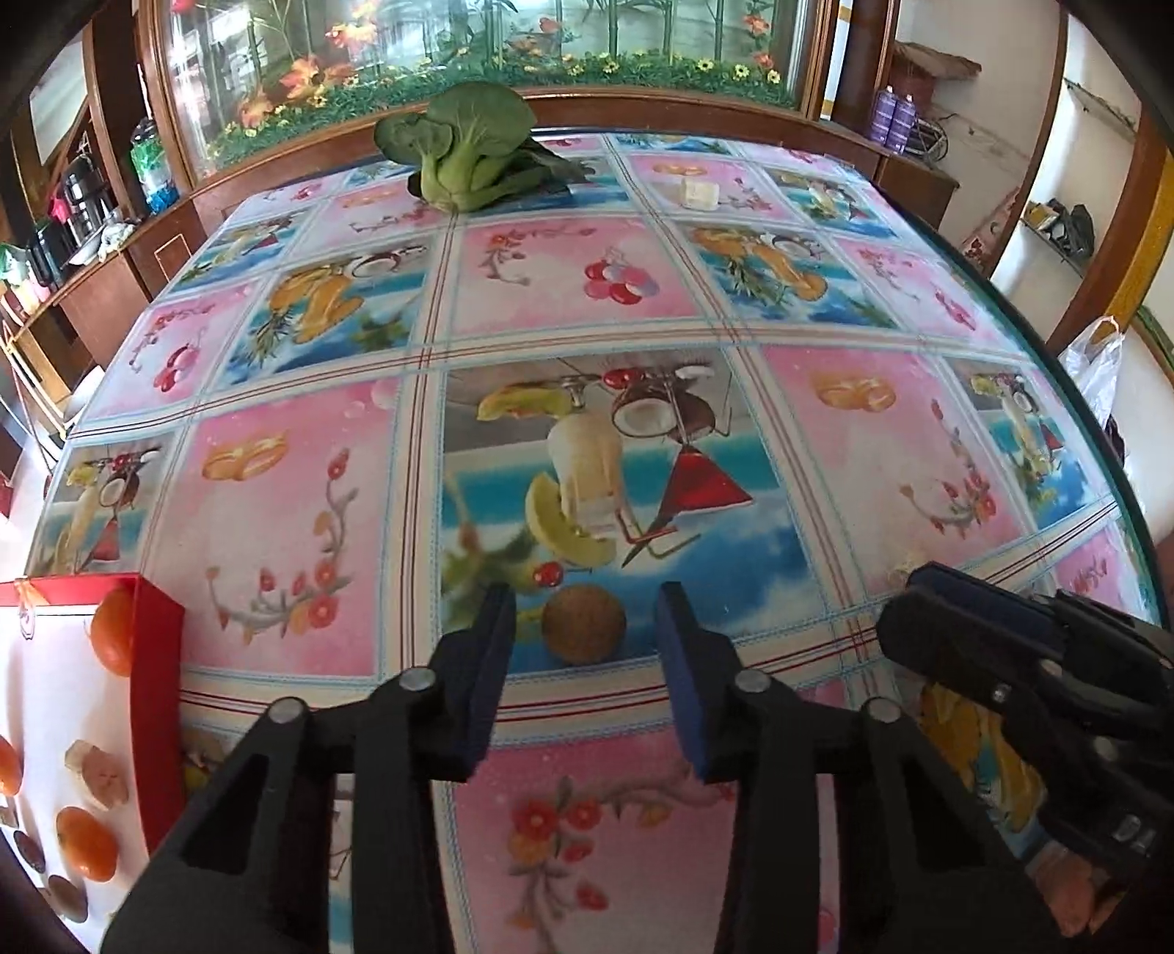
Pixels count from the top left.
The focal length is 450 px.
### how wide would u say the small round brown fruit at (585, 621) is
0.024 m

